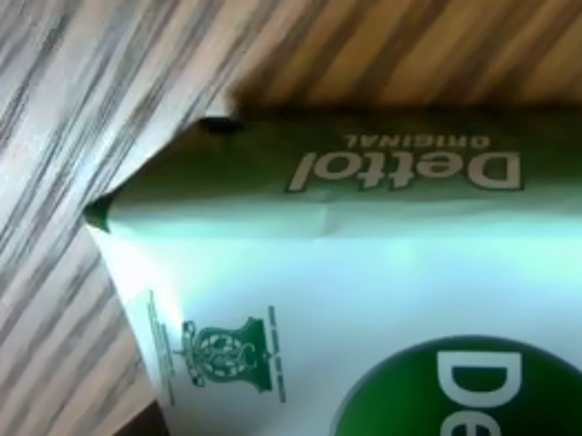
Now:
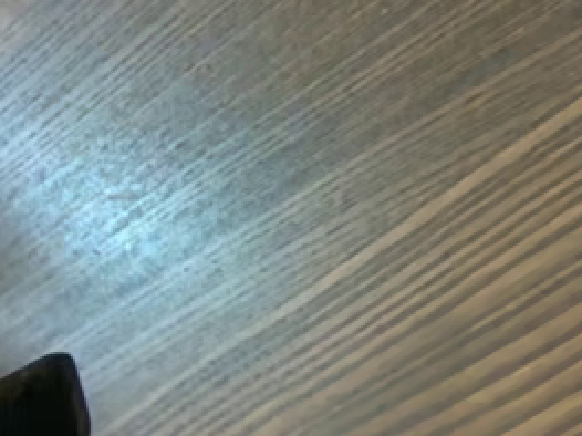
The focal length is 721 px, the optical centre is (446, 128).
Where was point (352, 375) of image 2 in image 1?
out of view
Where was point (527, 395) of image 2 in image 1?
out of view
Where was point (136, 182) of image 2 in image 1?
out of view
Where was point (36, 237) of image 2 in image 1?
out of view
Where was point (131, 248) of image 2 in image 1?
out of view
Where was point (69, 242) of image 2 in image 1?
out of view
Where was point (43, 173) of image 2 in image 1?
out of view
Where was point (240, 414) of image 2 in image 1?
out of view
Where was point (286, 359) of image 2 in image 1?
out of view
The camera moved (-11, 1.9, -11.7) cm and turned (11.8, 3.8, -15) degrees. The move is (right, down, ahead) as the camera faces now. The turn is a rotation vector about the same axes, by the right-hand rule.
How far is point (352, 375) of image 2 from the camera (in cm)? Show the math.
Match in image 1: out of view, so can't triangulate
Depth by eye ≈ 23.4 cm
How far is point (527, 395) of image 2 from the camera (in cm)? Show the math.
Match in image 1: out of view, so can't triangulate
Depth by eye ≈ 22.6 cm
